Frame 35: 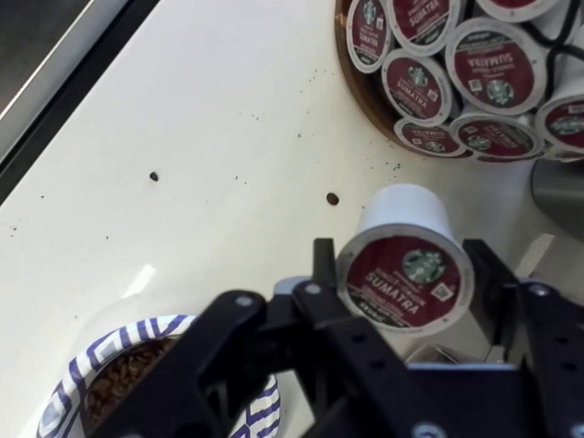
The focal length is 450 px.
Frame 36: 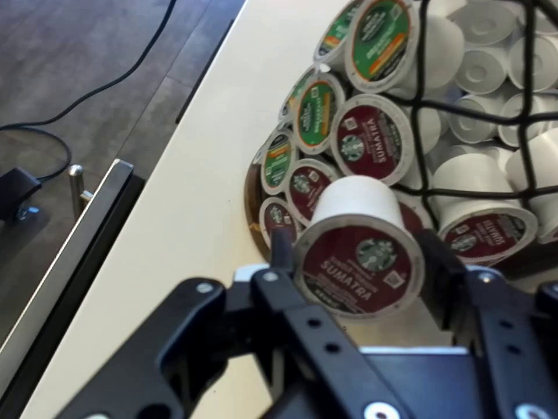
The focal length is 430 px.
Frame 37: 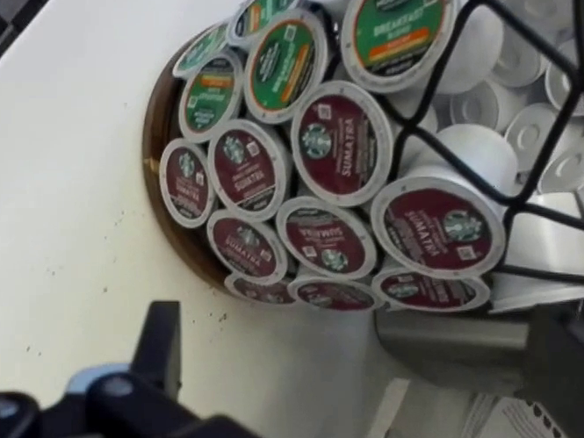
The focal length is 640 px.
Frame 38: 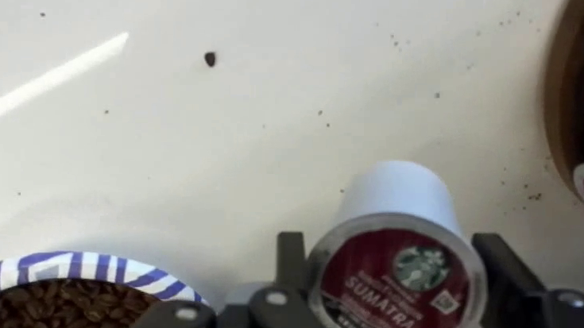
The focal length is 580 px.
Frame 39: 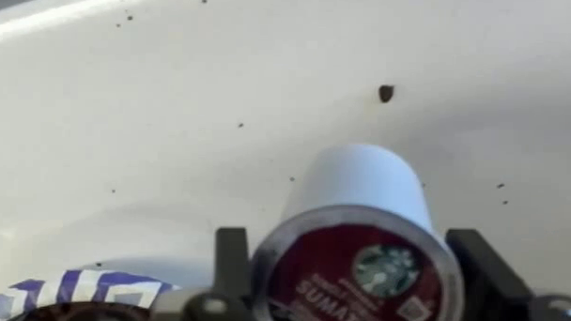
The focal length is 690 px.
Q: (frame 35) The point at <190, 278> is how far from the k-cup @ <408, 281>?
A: around 20.1 centimetres
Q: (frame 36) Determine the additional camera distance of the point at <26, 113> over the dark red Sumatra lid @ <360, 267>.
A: around 108.5 centimetres
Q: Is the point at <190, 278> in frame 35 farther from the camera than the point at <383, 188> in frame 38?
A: yes
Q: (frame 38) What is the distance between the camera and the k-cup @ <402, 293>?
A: around 15.7 centimetres
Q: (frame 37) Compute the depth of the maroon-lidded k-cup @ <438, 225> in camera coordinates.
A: around 24.4 centimetres
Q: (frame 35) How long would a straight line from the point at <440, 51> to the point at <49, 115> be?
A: around 24.2 centimetres
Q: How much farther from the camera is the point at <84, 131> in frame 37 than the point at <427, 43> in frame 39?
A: 15.2 centimetres
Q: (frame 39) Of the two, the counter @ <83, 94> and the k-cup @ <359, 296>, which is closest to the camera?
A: the k-cup
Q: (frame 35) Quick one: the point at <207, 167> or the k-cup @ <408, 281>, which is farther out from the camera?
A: the point at <207, 167>
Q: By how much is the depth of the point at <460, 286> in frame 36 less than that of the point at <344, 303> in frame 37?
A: 21.6 centimetres
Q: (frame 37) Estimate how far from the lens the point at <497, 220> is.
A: around 23.0 centimetres
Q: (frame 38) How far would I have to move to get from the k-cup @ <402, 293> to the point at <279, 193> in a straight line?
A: around 13.2 centimetres
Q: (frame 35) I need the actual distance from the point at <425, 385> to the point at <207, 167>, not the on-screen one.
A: around 25.1 centimetres
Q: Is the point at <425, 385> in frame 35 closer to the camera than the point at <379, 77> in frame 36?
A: yes
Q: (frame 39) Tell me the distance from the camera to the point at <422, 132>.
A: around 24.2 centimetres
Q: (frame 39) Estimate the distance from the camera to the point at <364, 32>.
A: around 22.5 centimetres
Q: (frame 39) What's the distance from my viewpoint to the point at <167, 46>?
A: around 22.9 centimetres
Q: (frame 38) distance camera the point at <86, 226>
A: around 27.1 centimetres
